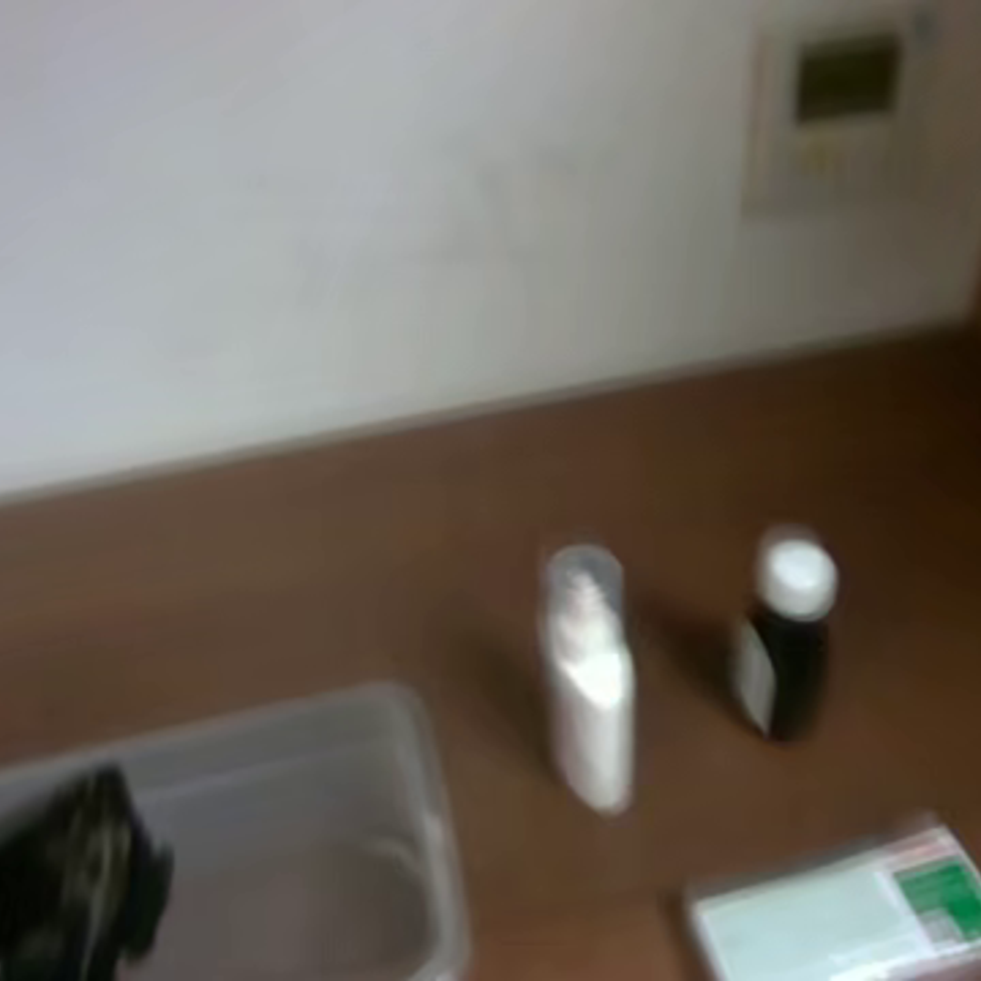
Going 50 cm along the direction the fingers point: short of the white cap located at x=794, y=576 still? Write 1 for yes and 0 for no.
0
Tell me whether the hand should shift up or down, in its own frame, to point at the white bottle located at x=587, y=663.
down
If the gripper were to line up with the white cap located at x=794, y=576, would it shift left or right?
right
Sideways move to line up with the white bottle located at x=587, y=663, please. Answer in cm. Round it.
right: 1
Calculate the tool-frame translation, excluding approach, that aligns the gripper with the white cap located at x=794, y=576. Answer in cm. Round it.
right: 10, then down: 13
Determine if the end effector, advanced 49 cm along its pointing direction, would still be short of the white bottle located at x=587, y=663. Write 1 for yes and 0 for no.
0
